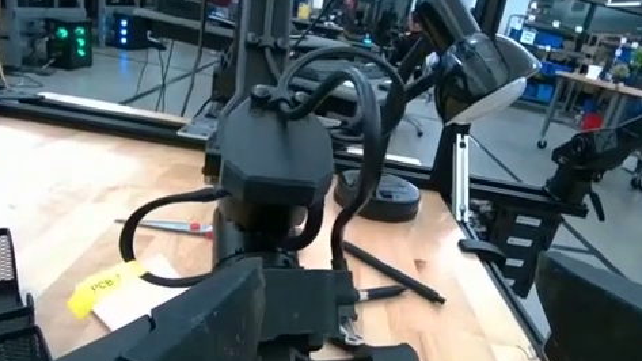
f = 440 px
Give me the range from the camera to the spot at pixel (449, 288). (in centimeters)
45.5 centimeters
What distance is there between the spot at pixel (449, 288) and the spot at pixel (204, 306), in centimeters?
41.8 centimeters
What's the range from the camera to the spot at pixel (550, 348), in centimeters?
35.5 centimeters
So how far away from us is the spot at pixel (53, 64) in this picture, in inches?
169.7 inches
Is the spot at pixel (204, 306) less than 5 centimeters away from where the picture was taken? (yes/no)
no
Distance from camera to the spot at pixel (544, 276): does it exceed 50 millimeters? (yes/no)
yes
